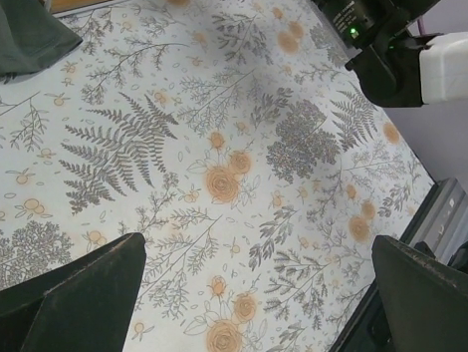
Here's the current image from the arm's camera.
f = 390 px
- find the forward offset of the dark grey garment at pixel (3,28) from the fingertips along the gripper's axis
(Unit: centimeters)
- Roughly 25.1 cm
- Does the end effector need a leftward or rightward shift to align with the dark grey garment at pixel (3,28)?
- Left
